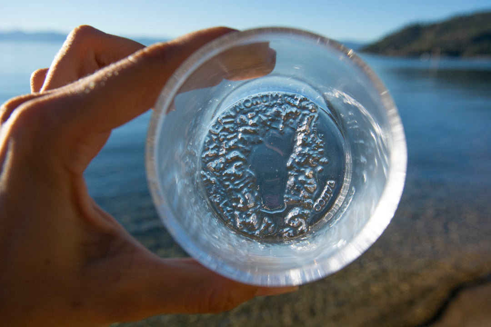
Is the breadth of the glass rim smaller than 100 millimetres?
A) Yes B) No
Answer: A
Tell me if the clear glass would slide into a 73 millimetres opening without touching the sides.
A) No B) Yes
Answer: A
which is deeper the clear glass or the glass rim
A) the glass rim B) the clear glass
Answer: B
